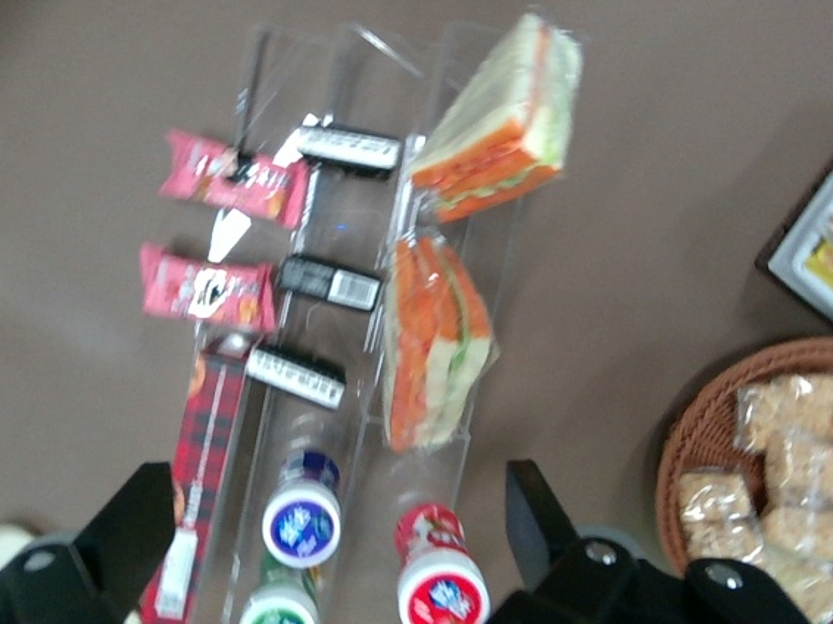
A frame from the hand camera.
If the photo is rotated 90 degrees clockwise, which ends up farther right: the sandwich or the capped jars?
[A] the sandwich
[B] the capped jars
A
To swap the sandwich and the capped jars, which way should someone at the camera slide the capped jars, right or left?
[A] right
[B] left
A
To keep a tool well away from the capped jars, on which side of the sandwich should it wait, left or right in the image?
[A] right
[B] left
A
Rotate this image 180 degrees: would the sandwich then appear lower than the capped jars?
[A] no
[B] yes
B
